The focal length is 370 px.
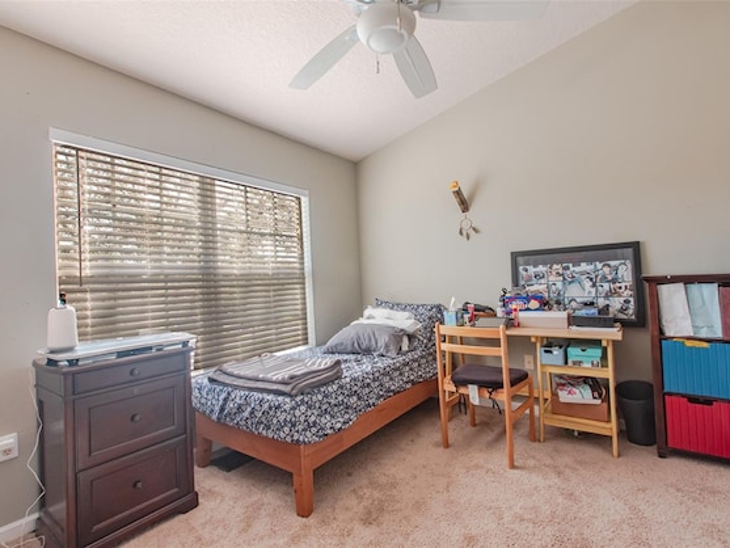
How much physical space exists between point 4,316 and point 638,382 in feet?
12.2

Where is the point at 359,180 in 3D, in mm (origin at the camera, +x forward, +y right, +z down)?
(4039, -59, -1024)

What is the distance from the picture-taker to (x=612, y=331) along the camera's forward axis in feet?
7.43

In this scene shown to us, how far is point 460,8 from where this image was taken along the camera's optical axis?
1.54 m

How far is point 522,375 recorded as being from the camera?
2.40 metres

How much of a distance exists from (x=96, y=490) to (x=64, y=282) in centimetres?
107

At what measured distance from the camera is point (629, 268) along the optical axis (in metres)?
2.57

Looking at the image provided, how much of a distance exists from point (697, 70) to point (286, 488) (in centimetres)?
354

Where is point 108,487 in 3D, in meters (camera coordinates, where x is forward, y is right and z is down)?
(1.62, -1.14, 0.94)

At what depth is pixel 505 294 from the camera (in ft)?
9.81

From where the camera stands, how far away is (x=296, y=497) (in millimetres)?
1808

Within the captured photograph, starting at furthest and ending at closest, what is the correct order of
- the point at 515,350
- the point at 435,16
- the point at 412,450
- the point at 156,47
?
1. the point at 515,350
2. the point at 412,450
3. the point at 156,47
4. the point at 435,16

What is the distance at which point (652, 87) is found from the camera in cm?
248

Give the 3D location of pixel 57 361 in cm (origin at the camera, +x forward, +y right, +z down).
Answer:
(157, -132, 37)

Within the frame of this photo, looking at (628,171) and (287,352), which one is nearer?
(628,171)

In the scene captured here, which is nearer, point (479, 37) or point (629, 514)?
point (629, 514)

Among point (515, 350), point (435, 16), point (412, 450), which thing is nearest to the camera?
point (435, 16)

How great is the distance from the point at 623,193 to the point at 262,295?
2790 mm

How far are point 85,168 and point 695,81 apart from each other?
12.2 feet

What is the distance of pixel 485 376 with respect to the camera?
234cm

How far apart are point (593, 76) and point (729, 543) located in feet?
9.10

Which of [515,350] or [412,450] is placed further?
[515,350]

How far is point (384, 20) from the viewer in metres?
1.42
